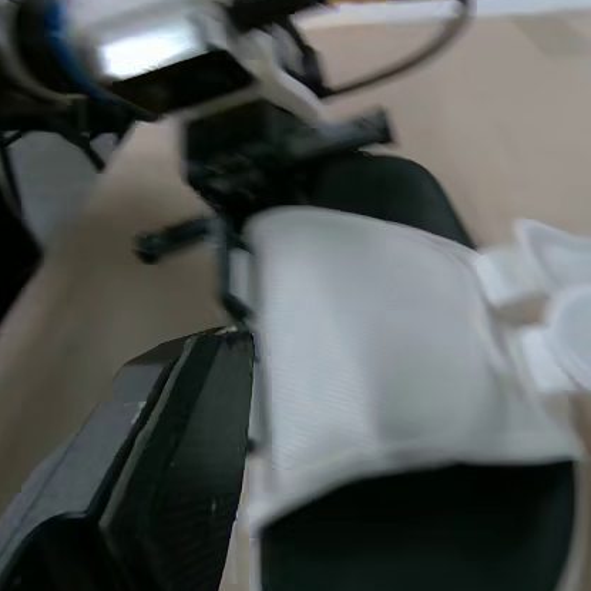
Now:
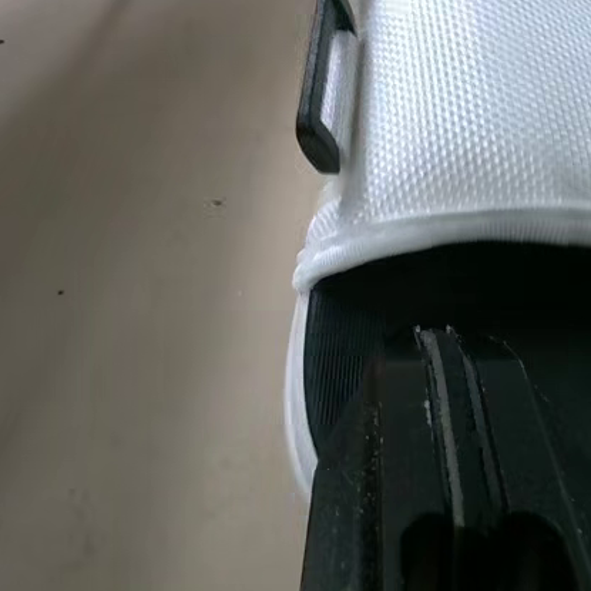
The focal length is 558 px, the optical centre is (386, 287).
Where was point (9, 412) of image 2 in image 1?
out of view
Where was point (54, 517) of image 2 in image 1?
out of view
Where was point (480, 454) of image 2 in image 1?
out of view
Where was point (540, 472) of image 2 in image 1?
on the gripper
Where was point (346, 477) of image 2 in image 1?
on the gripper
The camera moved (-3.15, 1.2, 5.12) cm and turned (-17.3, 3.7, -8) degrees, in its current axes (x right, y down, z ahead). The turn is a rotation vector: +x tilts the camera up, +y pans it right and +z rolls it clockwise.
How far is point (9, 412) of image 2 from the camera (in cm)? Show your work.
In image 1: out of view, so can't triangulate
Estimated depth: about 12.6 cm
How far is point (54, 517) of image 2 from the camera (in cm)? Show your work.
In image 1: out of view, so can't triangulate
Estimated depth: about 11.3 cm
